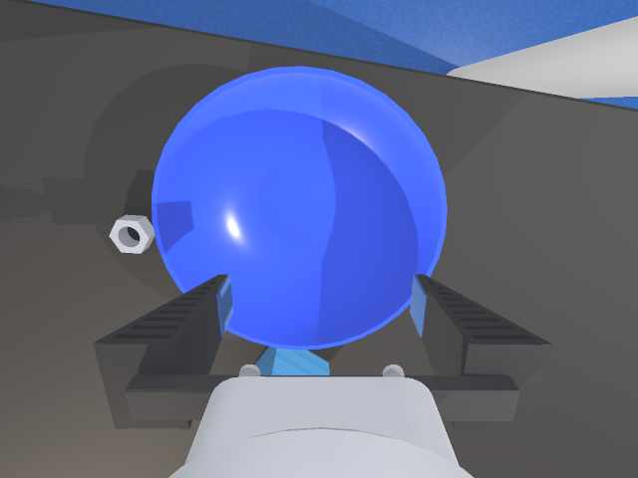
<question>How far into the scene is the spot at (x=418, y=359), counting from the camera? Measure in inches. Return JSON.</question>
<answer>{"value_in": 12.6}</answer>
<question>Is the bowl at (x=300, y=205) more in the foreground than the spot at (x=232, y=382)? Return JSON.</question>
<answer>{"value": false}</answer>
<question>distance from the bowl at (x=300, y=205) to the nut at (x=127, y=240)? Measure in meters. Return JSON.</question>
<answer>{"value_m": 0.136}</answer>
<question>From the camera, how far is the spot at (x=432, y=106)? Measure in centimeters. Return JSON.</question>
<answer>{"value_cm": 24.7}</answer>
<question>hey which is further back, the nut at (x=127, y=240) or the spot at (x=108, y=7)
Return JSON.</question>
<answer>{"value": "spot at (x=108, y=7)"}</answer>
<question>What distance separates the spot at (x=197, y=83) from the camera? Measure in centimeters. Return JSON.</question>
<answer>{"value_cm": 24.3}</answer>
